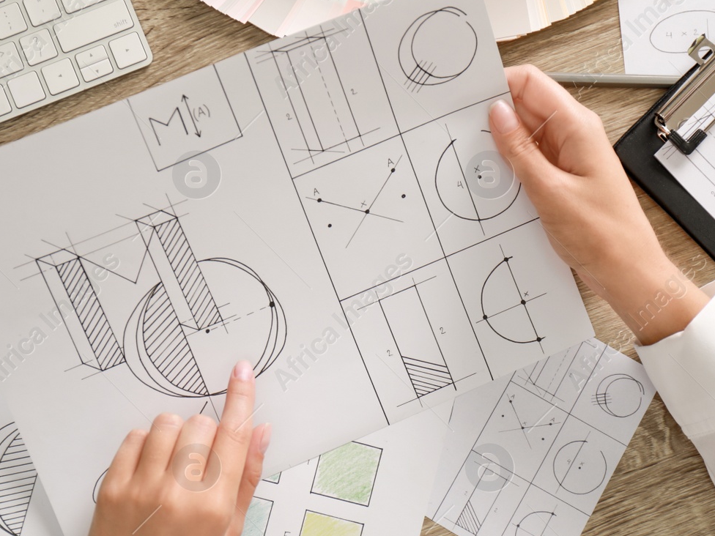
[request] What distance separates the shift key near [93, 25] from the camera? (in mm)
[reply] 520 mm
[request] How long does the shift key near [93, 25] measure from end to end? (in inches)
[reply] 1.8 in
